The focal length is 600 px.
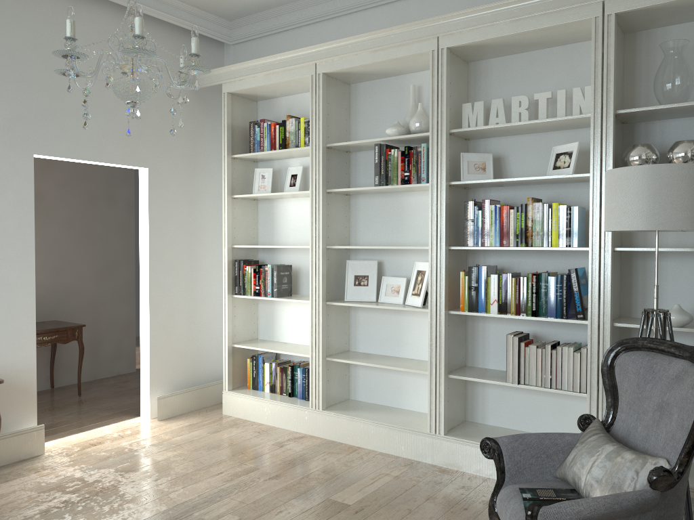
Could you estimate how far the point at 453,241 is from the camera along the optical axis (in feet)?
12.8

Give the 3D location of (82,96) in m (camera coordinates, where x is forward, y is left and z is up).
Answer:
(4.29, 1.89, 1.17)

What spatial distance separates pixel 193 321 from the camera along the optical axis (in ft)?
16.9

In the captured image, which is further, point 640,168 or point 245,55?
point 245,55

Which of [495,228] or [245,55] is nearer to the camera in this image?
[495,228]

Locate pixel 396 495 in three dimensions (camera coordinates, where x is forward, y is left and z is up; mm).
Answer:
(3367, -279, -1319)

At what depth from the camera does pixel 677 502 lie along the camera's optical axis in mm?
2072

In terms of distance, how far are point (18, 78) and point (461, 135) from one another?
291 cm

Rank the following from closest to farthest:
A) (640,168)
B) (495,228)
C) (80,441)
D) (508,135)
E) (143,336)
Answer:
(640,168), (495,228), (508,135), (80,441), (143,336)

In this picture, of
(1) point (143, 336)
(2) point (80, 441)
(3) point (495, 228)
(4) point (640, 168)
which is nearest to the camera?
(4) point (640, 168)

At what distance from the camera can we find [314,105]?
4331 mm

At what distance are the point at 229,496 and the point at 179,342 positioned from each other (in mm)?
1953

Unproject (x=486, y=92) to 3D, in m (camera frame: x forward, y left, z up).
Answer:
(3.98, -0.92, 1.11)

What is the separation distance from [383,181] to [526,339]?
1.39 meters

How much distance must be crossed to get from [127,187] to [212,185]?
1644 millimetres

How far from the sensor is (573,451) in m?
2.43

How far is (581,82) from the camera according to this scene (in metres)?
3.63

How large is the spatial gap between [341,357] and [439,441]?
38.3 inches

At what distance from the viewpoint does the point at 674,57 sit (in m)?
3.17

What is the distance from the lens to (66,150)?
4.20 metres

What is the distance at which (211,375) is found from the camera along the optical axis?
533 cm

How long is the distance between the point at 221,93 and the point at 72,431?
305cm

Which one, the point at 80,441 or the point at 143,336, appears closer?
the point at 80,441
